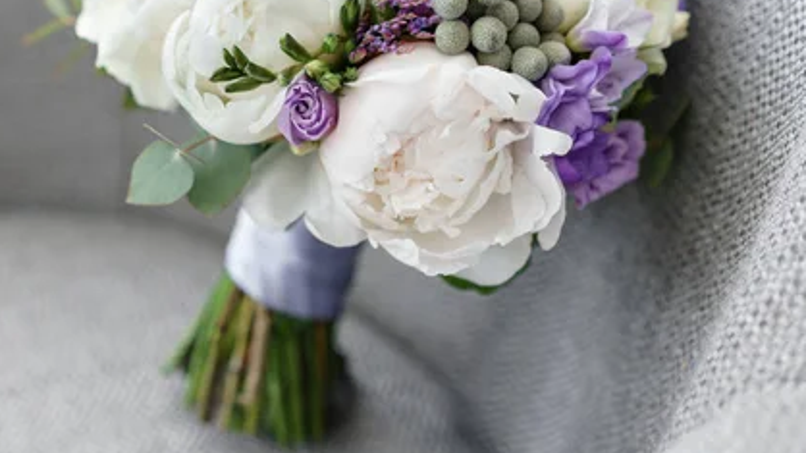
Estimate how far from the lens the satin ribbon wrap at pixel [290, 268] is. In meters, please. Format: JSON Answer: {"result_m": 0.813}
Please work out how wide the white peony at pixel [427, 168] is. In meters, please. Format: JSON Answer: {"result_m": 0.114}
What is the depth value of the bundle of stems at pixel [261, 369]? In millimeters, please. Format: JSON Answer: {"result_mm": 847}
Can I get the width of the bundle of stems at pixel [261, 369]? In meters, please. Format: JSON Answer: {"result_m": 0.061}
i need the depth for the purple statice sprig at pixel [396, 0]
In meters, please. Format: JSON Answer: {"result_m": 0.670}
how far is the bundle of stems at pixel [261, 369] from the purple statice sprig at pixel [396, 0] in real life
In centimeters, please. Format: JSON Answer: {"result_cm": 24.2}
